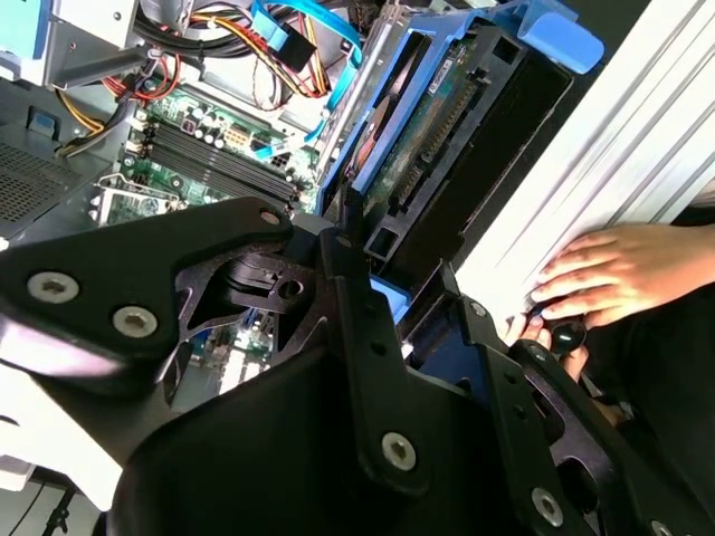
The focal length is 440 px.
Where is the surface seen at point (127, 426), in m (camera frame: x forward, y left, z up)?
(0.065, 0.034, -0.024)

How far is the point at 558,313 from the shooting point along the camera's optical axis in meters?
0.466

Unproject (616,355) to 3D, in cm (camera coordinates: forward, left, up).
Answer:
(72.8, -43.2, -14.9)

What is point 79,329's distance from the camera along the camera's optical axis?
62mm

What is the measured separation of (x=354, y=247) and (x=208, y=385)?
1.228 feet

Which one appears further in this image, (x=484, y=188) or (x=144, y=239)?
(x=484, y=188)

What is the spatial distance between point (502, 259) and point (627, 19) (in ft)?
0.968

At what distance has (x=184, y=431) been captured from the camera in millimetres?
60

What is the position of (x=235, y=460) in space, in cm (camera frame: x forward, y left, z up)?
(6.0, 1.7, -2.7)

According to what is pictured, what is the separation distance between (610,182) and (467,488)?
1.480 feet

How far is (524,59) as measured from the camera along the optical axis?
0.398 ft

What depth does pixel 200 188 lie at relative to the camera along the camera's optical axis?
1.337 feet

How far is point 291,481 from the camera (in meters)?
0.061

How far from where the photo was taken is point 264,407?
70mm

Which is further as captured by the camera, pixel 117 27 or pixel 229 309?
pixel 117 27

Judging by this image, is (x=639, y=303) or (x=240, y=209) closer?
(x=240, y=209)

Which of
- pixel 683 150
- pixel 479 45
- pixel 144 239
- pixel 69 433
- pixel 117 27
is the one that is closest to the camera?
pixel 69 433

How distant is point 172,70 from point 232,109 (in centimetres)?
5.5

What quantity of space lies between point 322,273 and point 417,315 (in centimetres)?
3.9

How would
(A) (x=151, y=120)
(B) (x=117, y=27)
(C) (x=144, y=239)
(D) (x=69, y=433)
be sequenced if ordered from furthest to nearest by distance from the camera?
(A) (x=151, y=120) → (B) (x=117, y=27) → (C) (x=144, y=239) → (D) (x=69, y=433)

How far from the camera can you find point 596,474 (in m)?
0.093

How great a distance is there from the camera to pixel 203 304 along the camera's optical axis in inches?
3.98

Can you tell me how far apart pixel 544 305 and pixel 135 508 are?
490 millimetres
